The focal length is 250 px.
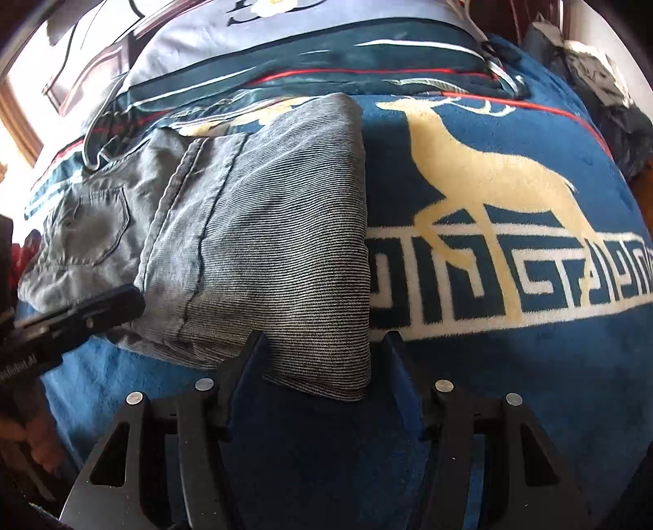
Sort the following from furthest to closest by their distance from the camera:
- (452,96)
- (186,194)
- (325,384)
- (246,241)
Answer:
(452,96) > (186,194) > (246,241) > (325,384)

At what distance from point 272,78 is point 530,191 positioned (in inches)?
12.28

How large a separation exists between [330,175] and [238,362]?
95 mm

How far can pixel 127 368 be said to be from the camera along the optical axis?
12.0cm

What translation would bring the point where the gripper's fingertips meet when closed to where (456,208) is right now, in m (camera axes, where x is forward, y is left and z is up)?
(0.004, -0.078, 0.075)

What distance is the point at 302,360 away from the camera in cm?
10.2

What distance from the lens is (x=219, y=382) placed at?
75mm

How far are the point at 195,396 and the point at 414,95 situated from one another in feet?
0.958

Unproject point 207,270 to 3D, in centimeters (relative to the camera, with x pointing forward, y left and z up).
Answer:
(12.7, 6.4, 0.0)

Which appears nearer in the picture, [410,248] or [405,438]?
[405,438]

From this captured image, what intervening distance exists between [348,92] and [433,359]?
0.832 ft

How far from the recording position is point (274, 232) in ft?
0.397

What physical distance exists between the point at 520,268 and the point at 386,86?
220 mm

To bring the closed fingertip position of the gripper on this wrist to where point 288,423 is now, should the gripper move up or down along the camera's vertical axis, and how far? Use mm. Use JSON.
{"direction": "down", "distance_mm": 31}

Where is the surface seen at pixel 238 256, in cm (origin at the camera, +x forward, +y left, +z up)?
(12.3, 4.4, 0.8)

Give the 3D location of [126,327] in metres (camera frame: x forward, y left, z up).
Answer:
(0.127, 0.133, -0.038)

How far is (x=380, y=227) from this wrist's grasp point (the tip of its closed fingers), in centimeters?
7.0

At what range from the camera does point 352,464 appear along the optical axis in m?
0.082

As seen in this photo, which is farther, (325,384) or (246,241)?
(246,241)

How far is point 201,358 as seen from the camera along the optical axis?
4.56 inches

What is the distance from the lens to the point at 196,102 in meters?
0.278

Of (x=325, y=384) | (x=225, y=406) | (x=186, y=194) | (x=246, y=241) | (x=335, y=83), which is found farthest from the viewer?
(x=335, y=83)

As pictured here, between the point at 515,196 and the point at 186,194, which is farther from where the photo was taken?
the point at 186,194

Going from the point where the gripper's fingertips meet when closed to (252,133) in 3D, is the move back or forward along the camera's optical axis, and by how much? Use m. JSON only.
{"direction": "forward", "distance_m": 0.045}

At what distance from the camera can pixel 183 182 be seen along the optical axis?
16.8 cm

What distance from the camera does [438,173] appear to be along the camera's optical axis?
14.5 cm

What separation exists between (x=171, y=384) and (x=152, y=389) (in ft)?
0.059
